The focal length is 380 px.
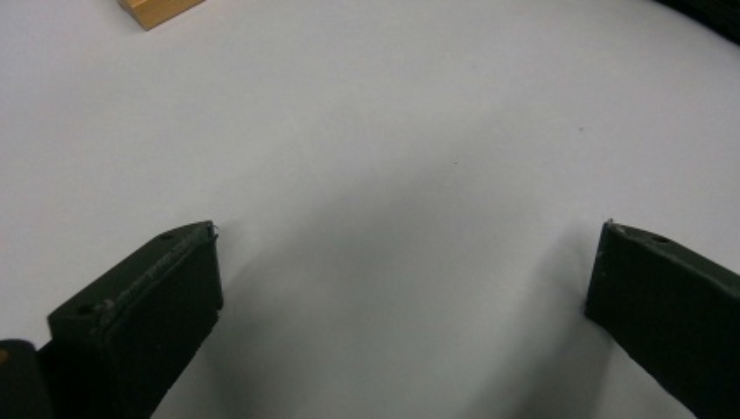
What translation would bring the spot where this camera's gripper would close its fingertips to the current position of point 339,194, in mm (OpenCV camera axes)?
(-19, -12, 3)

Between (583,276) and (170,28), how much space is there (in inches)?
6.67

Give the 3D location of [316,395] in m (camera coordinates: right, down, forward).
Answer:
(-0.013, 0.046, 0.093)

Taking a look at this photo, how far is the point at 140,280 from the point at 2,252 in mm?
82

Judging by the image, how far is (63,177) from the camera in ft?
0.39

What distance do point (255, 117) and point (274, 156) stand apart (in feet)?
0.06

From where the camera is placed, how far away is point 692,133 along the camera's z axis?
0.12 m

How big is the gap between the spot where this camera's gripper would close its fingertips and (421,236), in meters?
0.006

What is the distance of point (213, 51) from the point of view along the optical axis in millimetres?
141

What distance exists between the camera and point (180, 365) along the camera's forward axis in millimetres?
72

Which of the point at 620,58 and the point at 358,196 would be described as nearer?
the point at 358,196

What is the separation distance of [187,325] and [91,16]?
146mm

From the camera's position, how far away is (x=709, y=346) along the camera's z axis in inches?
2.42

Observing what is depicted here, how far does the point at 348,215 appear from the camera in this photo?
11.4cm

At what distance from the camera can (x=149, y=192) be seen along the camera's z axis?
117 mm

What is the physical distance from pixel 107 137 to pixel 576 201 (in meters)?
0.15

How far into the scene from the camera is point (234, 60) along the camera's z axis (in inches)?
5.50

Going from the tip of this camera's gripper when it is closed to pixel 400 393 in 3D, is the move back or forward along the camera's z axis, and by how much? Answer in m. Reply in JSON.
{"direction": "back", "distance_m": 0.019}

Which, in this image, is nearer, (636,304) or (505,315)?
(636,304)

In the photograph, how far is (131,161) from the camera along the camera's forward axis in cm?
12.2

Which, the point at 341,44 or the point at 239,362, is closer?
the point at 239,362

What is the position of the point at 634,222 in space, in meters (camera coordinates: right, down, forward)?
(0.079, 0.004, 0.112)

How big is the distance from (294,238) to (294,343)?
29 mm

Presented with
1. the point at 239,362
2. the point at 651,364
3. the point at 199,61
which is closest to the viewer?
the point at 651,364

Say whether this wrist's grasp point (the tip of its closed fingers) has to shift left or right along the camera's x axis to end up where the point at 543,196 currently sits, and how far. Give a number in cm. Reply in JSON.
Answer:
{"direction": "right", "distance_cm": 4.4}

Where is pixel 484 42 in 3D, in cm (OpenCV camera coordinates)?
(4.3, -6.3, 14.3)

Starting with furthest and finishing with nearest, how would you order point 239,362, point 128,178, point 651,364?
point 128,178, point 239,362, point 651,364
